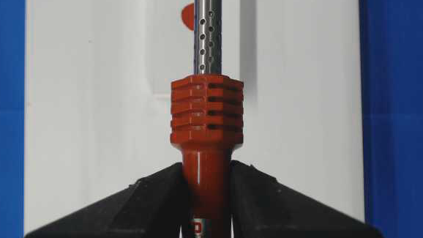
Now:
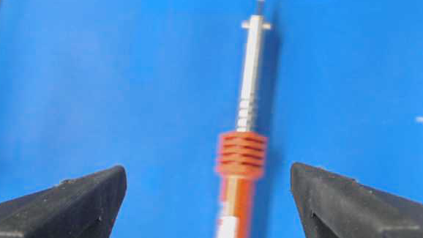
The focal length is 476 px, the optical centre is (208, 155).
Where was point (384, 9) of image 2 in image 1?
out of view
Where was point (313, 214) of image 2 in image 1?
on the gripper
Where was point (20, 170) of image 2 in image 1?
out of view
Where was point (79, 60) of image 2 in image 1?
out of view
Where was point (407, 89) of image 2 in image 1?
out of view
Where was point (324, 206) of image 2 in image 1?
on the gripper
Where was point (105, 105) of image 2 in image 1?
out of view
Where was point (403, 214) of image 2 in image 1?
on the gripper
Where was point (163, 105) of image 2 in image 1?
out of view
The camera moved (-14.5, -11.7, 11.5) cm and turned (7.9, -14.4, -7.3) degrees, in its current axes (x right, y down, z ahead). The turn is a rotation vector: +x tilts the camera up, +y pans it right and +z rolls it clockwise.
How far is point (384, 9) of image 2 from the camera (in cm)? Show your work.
Same point in image 1: out of view, so can't triangulate
Depth by eye: about 28.3 cm
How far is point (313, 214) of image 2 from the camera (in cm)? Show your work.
Same point in image 1: it moves with the camera, so can't triangulate
Depth by eye: about 13.6 cm
